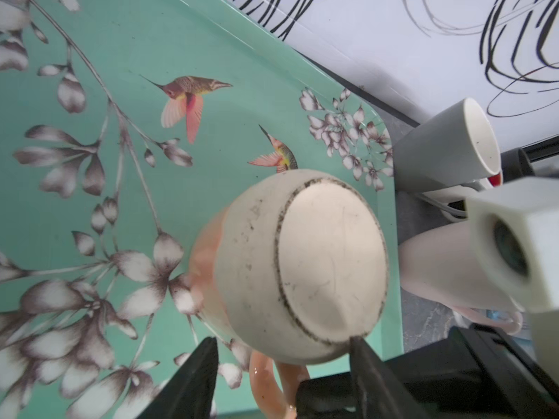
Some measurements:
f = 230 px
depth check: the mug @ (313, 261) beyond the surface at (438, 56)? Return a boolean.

false

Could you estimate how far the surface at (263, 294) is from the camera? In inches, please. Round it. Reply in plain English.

Looking through the camera, the surface at (263, 294) is about 3 inches away.

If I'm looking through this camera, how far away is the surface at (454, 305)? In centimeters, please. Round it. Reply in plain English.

In camera coordinates, the surface at (454, 305) has a depth of 25 centimeters.

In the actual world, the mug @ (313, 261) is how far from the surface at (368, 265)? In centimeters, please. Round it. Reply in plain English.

A string stretched from the mug @ (313, 261) to the surface at (368, 265) would measure 3 centimeters.

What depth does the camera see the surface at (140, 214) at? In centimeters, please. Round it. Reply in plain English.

The z-distance from the camera to the surface at (140, 214) is 15 centimeters.

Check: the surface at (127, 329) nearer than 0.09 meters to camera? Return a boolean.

false

